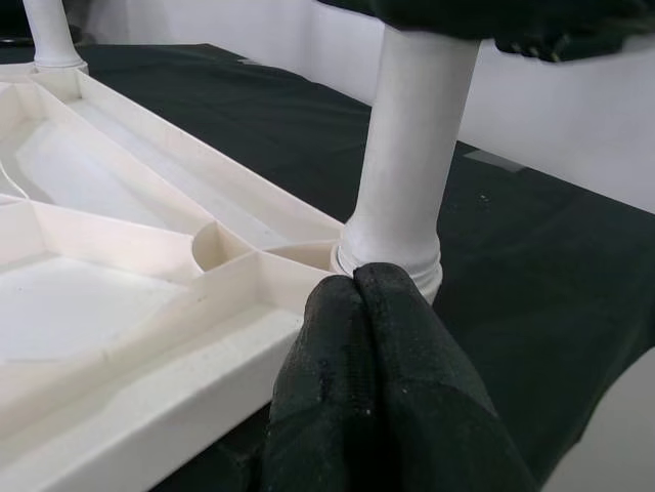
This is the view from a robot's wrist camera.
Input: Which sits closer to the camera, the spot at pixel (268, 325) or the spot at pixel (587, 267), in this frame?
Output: spot at pixel (268, 325)
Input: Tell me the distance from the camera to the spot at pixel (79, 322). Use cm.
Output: 18.7
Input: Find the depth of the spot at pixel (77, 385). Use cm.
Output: 14.6
